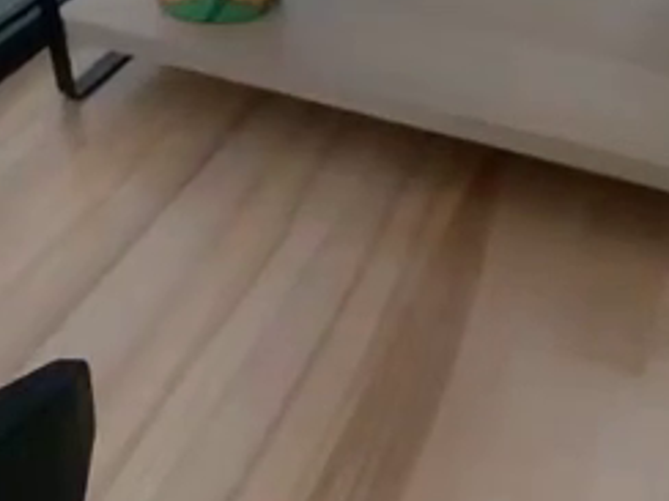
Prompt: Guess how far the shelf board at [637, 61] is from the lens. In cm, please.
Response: 40.2 centimeters

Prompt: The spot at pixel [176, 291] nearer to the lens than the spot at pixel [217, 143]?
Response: yep

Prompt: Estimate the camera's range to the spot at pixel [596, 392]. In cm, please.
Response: 32.0 centimeters

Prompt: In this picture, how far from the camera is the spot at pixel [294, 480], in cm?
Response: 29.2 centimeters

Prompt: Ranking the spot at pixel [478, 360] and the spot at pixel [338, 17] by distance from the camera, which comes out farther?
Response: the spot at pixel [338, 17]

